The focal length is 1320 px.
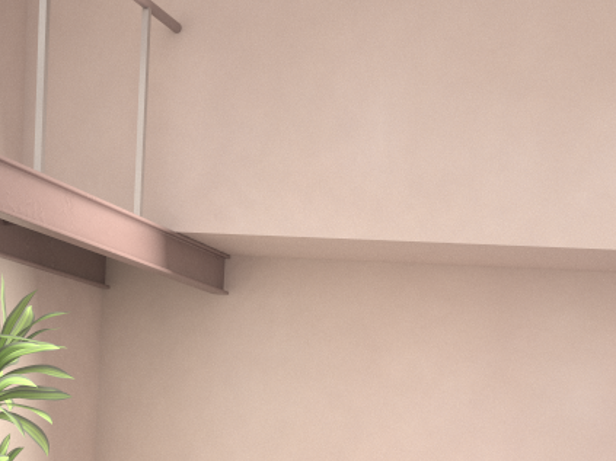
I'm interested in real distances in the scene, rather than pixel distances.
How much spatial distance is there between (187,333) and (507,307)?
1772mm

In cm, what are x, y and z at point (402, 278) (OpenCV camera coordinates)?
(49, 24, 712)

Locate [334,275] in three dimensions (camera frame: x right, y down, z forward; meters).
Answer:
(0.14, 0.23, 7.25)

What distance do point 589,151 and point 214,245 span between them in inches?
79.2

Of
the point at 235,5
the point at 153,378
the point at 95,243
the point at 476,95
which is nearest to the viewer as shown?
the point at 95,243

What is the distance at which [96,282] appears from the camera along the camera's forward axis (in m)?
7.51

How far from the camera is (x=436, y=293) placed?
7.05 meters

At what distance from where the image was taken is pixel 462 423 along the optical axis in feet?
22.6

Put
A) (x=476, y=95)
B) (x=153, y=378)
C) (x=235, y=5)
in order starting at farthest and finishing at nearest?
(x=153, y=378) → (x=235, y=5) → (x=476, y=95)

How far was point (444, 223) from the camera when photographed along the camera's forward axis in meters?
6.39

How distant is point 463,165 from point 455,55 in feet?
1.61

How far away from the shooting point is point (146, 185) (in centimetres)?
691

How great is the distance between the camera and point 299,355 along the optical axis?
285 inches

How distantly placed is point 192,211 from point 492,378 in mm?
1694

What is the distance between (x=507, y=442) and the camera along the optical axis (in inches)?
267

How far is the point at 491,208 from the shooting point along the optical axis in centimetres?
633

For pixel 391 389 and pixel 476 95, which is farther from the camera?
pixel 391 389

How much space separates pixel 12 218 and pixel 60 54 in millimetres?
1829

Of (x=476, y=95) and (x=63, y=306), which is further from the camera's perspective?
(x=63, y=306)

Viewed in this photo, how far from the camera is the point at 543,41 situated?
6.39 m

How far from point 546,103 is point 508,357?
1299mm

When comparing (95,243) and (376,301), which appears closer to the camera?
(95,243)

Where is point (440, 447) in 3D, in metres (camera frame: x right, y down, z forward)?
(0.67, 1.09, 6.90)
